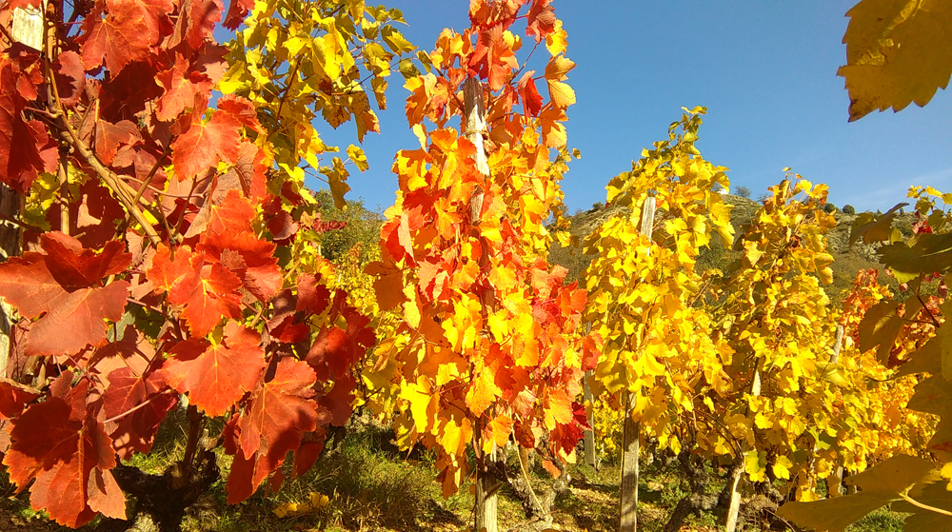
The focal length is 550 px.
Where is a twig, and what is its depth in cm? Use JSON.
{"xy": [139, 405], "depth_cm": 76.1}
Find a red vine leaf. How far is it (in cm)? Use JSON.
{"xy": [216, 368], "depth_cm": 73.1}
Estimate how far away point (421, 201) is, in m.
1.00
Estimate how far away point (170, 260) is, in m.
0.73
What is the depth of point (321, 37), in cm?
113.3
